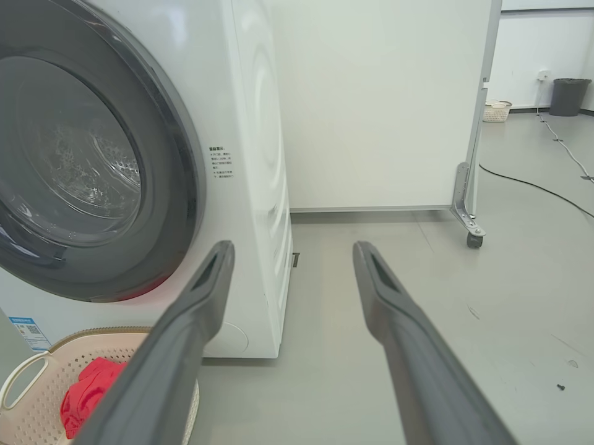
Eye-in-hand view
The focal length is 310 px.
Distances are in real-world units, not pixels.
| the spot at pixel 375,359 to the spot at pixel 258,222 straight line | 40 cm |
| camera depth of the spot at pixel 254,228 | 46 cm |
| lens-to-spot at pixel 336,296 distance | 81 cm |
